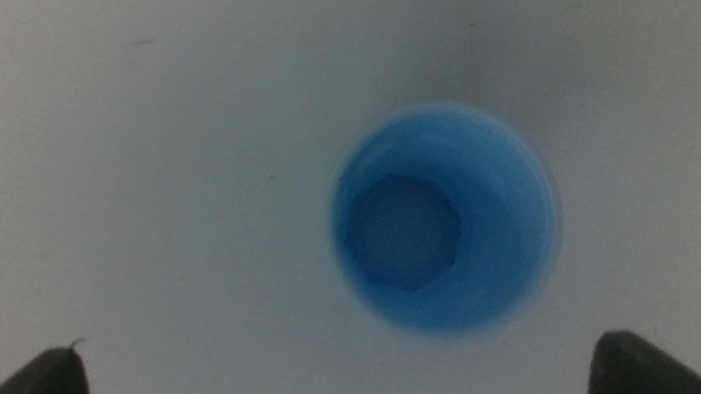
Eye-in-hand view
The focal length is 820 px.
Okay, the spot at 239,141 versus the spot at 595,373: which one's closer to the camera?
A) the spot at 239,141 B) the spot at 595,373
B
If I'm looking through this camera, how far away is the spot at 698,47?
A) 333 mm B) 632 mm
A
i need the depth for the spot at 289,364
A) 580 mm B) 1086 mm C) 310 mm
C
Work out how far the spot at 631,85 is from the camera's viewpoint.
A) 173 mm B) 627 mm C) 91 mm D) 329 mm
D
Please tell me the depth of the spot at 615,243 as seen from the camera.
A) 474 mm B) 322 mm
B
If I'm looking through this camera, how far away is the spot at 682,161?
A) 327 mm B) 174 mm C) 93 mm
A
